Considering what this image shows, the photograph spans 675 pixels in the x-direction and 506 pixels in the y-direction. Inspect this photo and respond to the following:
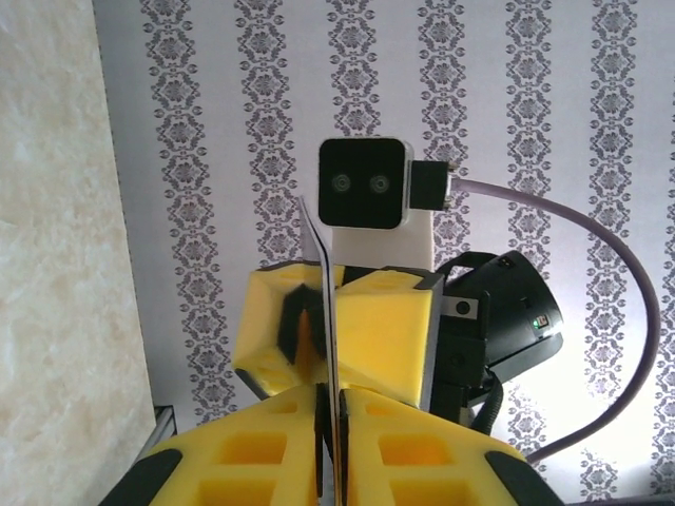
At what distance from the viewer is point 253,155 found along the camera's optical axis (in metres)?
0.64

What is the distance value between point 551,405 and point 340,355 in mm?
775

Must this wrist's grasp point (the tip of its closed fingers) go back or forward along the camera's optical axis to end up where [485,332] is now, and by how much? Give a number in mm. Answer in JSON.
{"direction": "forward", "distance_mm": 87}

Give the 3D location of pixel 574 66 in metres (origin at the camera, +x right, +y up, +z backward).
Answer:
(0.380, 0.296, -0.639)

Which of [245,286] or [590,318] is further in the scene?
[590,318]

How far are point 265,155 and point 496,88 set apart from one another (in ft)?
1.22

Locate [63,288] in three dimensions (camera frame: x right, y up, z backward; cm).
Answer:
(-26.8, -3.2, -41.3)

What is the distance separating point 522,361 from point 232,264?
0.49 metres

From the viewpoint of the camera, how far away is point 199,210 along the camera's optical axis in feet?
2.11

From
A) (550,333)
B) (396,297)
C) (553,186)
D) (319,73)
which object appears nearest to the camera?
(396,297)

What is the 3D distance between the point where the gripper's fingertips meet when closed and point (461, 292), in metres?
0.11

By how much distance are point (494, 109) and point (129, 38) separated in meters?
0.56

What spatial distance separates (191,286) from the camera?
65.7 cm

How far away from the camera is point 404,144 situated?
181mm

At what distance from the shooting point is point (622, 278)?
699 millimetres

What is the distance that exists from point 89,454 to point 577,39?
0.86 metres

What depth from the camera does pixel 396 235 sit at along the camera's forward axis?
206mm

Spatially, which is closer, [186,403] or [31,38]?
[31,38]

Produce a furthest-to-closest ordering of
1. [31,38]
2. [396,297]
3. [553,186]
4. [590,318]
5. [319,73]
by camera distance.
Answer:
[590,318]
[553,186]
[319,73]
[31,38]
[396,297]

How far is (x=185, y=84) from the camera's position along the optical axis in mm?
613

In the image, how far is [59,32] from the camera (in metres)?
0.44

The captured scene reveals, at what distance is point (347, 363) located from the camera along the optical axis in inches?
4.33

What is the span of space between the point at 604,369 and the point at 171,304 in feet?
2.47

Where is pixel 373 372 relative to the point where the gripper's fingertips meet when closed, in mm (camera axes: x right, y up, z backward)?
(11, 3, -19)

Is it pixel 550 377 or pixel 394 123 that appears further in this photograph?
pixel 550 377

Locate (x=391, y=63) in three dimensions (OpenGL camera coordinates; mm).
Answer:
(93, 292, -626)

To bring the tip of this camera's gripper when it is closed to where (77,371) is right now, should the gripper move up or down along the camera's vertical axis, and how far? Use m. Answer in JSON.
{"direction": "down", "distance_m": 0.085}
